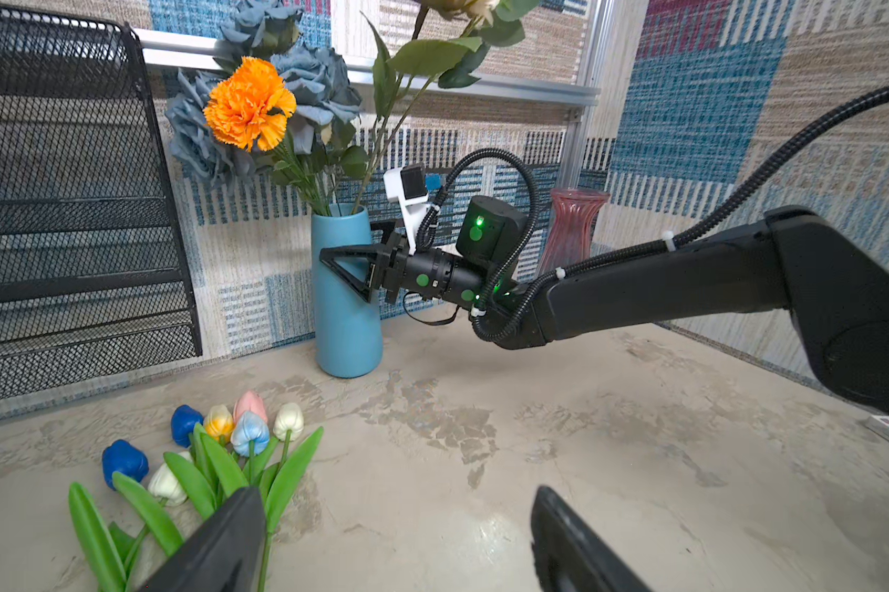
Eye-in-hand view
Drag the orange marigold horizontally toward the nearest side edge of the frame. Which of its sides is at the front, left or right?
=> Left.
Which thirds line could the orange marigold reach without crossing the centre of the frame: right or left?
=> Left.
